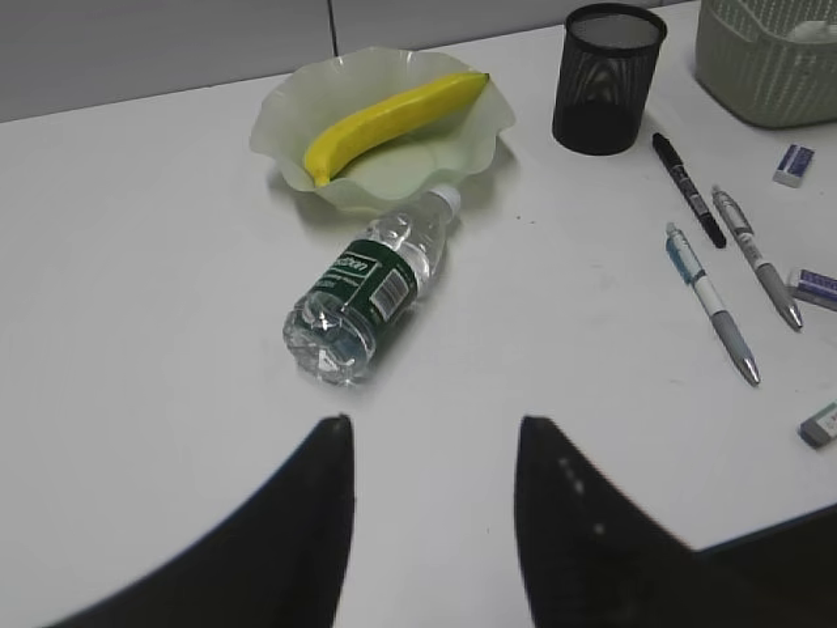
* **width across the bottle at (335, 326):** 5 cm.
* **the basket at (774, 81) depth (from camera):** 54 cm.
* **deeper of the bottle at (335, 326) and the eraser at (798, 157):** The eraser.
